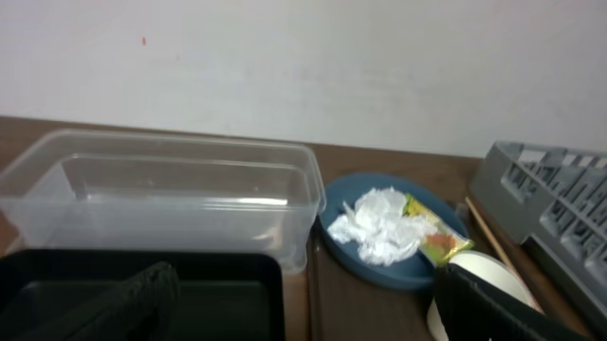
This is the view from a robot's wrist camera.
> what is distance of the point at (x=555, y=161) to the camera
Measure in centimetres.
59.0 cm.
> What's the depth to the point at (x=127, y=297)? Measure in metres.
0.076 m.
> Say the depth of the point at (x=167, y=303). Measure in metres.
0.096 m.
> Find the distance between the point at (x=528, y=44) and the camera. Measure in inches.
23.0 in.
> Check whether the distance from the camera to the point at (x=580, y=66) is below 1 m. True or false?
True.
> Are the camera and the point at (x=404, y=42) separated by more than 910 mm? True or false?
False.
